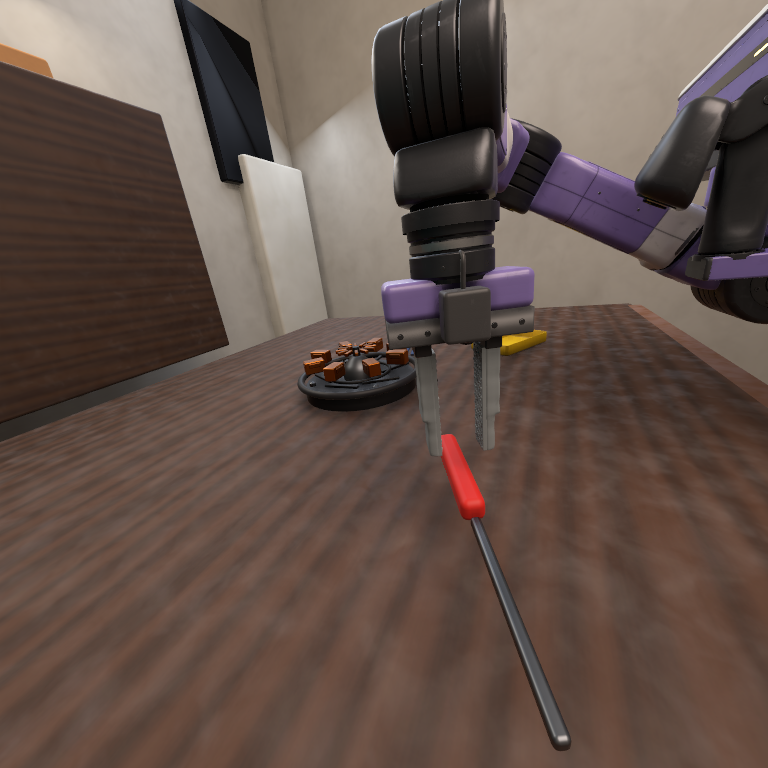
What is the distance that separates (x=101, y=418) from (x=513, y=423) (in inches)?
37.03

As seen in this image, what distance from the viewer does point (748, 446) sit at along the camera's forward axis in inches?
16.35

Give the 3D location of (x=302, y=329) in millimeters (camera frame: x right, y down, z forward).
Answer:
(-408, -273, 1626)

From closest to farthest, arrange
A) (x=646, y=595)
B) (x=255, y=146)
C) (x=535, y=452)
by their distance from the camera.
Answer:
(x=646, y=595)
(x=535, y=452)
(x=255, y=146)

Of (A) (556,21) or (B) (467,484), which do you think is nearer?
(B) (467,484)

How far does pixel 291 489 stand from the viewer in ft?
1.465

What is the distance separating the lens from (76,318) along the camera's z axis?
97.4 centimetres

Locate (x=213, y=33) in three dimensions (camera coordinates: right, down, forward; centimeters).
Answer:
(-92.7, -190.7, 176.8)

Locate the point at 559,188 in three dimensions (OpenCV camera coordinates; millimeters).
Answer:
(246, -275, 456)

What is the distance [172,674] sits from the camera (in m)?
0.252

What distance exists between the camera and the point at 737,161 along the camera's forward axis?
11.46 inches

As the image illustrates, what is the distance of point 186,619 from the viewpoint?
29.1cm

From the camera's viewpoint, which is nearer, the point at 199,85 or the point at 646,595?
the point at 646,595

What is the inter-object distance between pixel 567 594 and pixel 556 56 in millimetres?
2448

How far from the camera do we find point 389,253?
2.400 m

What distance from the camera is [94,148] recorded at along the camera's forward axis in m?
0.997

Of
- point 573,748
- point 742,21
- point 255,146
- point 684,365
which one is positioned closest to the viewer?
point 573,748

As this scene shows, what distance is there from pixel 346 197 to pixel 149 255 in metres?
1.618

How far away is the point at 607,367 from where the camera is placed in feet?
2.326

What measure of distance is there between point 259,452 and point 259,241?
6.427 ft

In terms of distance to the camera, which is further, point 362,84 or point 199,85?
point 362,84

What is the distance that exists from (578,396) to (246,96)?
8.359 ft

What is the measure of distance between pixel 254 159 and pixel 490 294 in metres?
2.375
